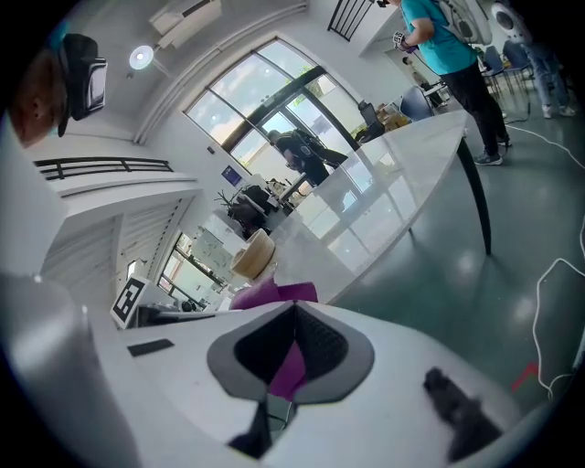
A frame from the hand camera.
What is the distance between the camera and the long white worktop at <394, 183>?
(A) 1.9 ft (B) 1.3 ft (C) 0.8 ft
Answer:
C
which is nearer, point <185, 148> or point <322, 215>
(A) point <322, 215> (B) point <185, 148>
Answer:
A
How far away from the viewer does point <266, 200> sit?
(A) 9.8 ft (B) 6.5 ft
Answer:
A
distance from camera to point <256, 131>?
(A) 16.6 ft (B) 49.8 ft (C) 9.6 ft (D) 28.7 ft
Answer:
C
distance camera point <315, 111>
(A) 3.4 ft (B) 9.3 ft (C) 5.7 ft (D) 2.1 ft
Answer:
B
What distance is point <276, 199> from the camera at?
(A) 9.8 ft (B) 6.2 ft
Answer:
A
How far off is point <264, 154> from whoever took this picture?
(A) 19.8 ft (B) 10.2 ft (C) 5.3 ft (D) 38.3 ft
Answer:
B
Length of the straight line joining the long white worktop at <394, 183> and point <276, 199>?
(A) 29.0 ft (B) 5.4 ft (C) 9.4 ft (D) 16.5 ft
Answer:
C
